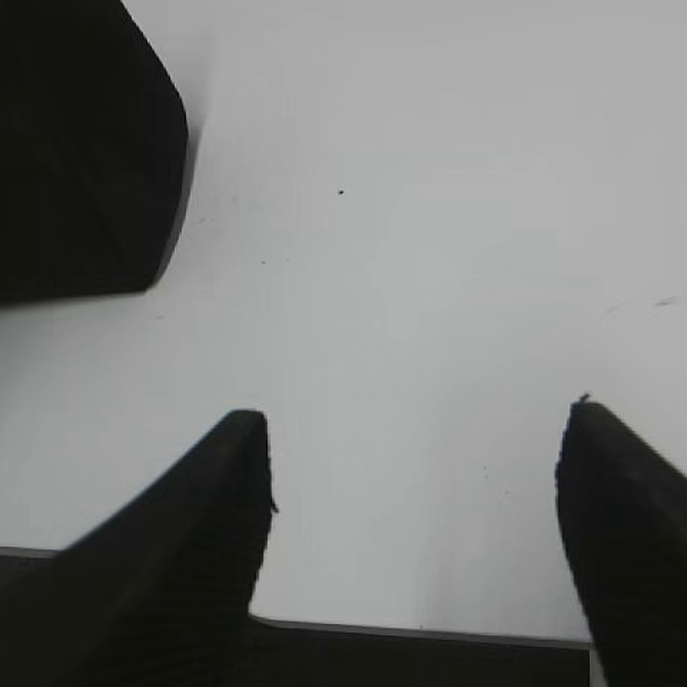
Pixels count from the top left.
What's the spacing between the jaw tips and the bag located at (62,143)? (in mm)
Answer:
309 millimeters
